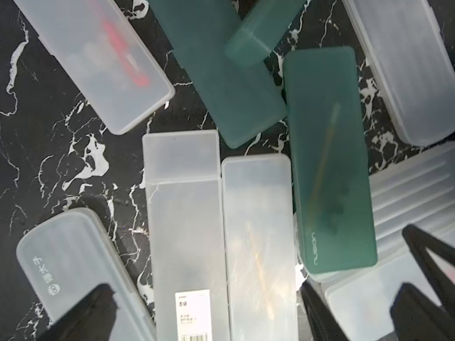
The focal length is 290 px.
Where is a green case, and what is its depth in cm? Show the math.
Pixel: (332, 190)
Edges: (292, 163), (367, 156)
Size in pixels = √((367 - 292)² + (163 - 156)²) = 75 px
Actual size ≈ 6.5 cm
Distance = focal length × actual size / size in pixels = 290 × 6.5 / 75 = 25.1 cm
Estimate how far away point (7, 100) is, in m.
0.280
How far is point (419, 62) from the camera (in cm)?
30.6
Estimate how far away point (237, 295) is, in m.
0.300
